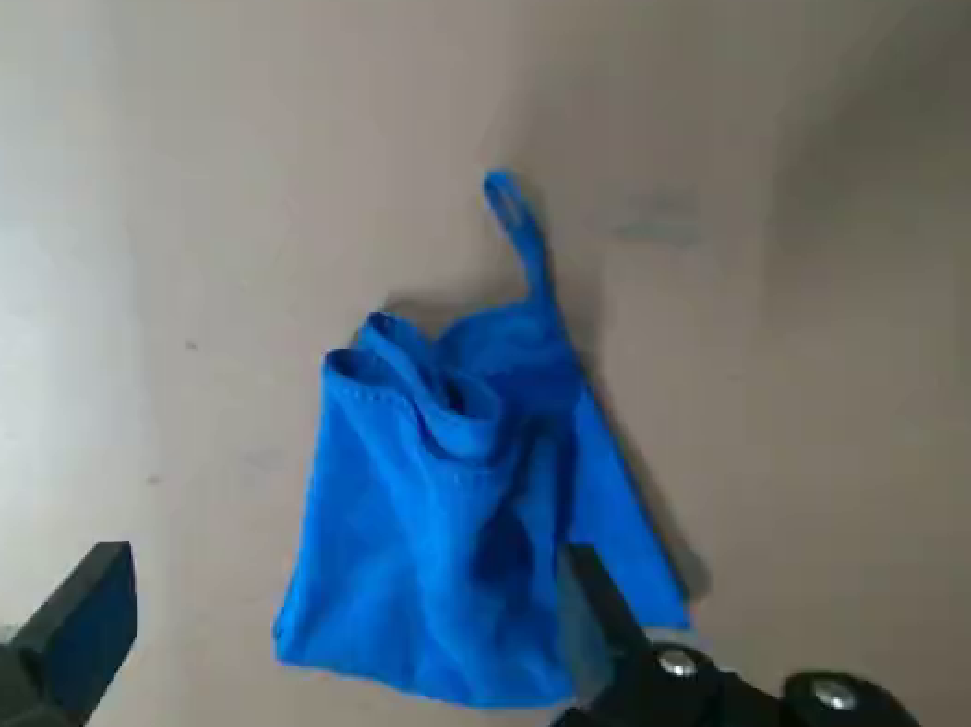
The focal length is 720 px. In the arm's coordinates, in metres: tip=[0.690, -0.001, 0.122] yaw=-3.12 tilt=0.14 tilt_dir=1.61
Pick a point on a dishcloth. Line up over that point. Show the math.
Dishcloth: at (473, 519)
Where the gripper would land: (365, 392)
Error right in the image: about 0.037 m
Error up in the image: about -0.046 m
Image right, in the arm's axes = (cos(yaw), sin(yaw)) = (cos(-3.12), sin(-3.12)) = (-1.000, -0.022)
Image up, in the arm's axes = (-sin(yaw), cos(yaw)) = (0.022, -1.000)
Move = error right * image right + error up * image up = 0.037 * (-1.000, -0.022) + (-0.046) * (0.022, -1.000) = (-0.038, 0.045) m
Target = tip + move = (0.690, -0.001) + (-0.038, 0.045) = (0.652, 0.044) m
Distance to move = sqrt((-0.038)^2 + 0.045^2) = 0.059 m
Lined up to begin with (within 0.02 m)? 0.059 >= 0.02, so no
